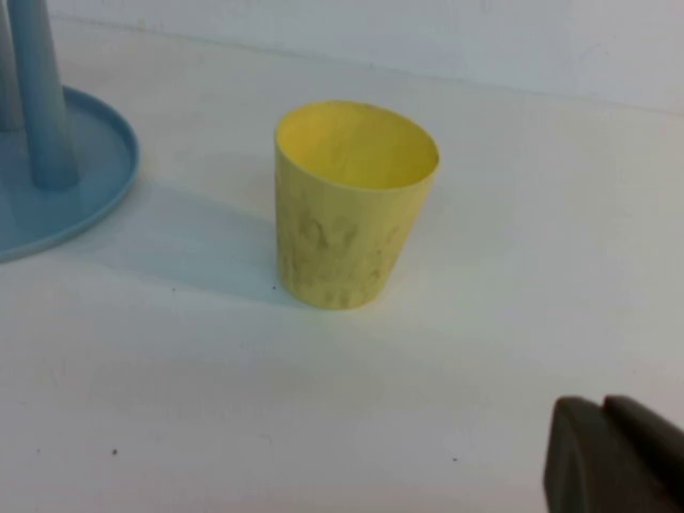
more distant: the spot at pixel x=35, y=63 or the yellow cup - The spot at pixel x=35, y=63
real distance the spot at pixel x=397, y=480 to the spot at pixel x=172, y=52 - 381 millimeters
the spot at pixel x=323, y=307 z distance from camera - 335 millimeters
